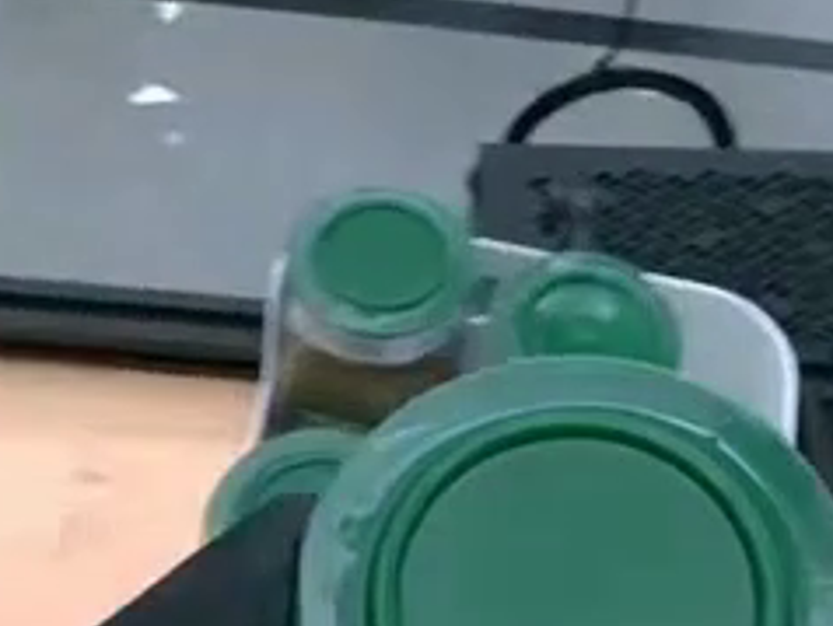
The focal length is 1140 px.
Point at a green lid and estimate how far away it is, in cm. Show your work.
Position in the image: (579, 306)
Endpoints: (497, 300), (675, 314)
Size in the image = sqrt((675 - 497)**2 + (314 - 300)**2) = 179 px
Actual size ~ 4.3 cm
Distance = focal length * actual size / size in the image = 1140 * 4.3 / 179 = 27.4 cm
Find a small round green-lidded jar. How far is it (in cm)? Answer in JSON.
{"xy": [586, 620], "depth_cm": 8.4}
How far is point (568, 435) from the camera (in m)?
0.09
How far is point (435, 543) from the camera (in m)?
0.09
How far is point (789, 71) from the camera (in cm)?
175.9
